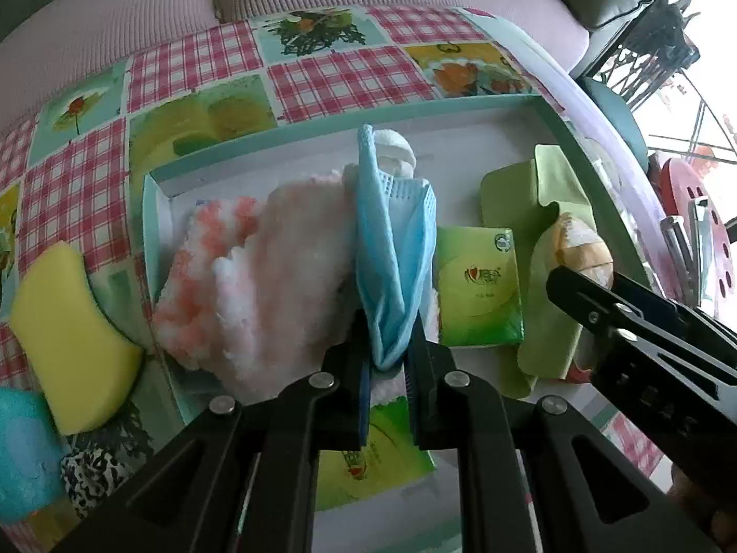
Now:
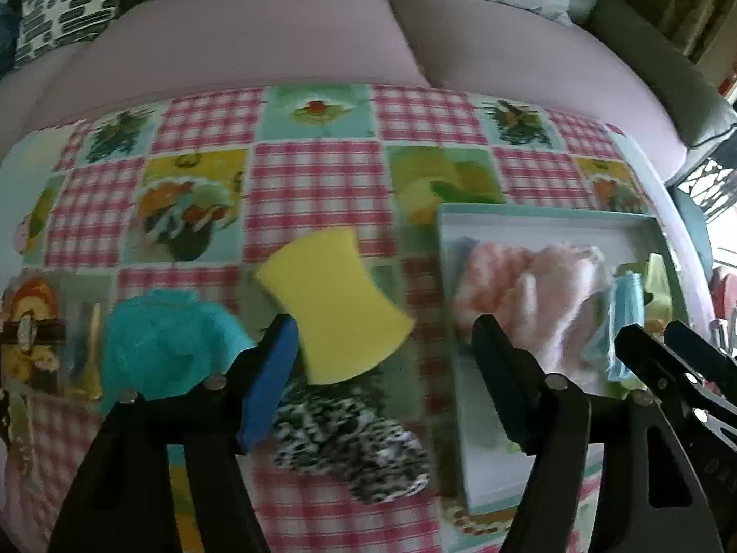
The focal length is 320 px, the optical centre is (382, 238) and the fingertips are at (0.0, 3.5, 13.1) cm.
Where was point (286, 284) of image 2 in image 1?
[24, 327]
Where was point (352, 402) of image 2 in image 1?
[105, 452]
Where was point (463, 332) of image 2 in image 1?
[170, 351]
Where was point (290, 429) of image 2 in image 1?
[71, 484]
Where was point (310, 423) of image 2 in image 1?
[82, 477]
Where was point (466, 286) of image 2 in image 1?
[172, 282]
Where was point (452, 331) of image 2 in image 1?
[161, 351]
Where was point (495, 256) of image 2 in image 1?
[219, 222]
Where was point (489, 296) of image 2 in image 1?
[203, 291]
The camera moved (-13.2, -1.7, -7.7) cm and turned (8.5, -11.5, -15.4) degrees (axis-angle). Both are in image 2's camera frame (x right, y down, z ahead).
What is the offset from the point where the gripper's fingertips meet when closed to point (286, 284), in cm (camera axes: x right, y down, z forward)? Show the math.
Same point in image 1: (24, 327)
Lens distortion: too large to triangulate
Depth by eye ≈ 19.7 cm
Right of the camera ≈ -6.2 cm
Down from the camera ≈ 3.0 cm
Offset = (right, down, depth) - fingertips = (-6.2, 3.0, 19.7) - (0.0, 3.5, 13.1) = (-6.2, -0.5, 6.6) cm
Between the fingers? no
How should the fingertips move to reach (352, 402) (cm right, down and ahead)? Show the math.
Same point in image 1: (105, 452)
Lens distortion: too large to triangulate
Depth by eye ≈ 17.5 cm
Right of the camera ≈ -1.8 cm
Down from the camera ≈ 9.9 cm
Offset = (right, down, depth) - fingertips = (-1.8, 9.9, 17.5) - (0.0, 3.5, 13.1) = (-1.8, 6.4, 4.4) cm
Between the fingers? no
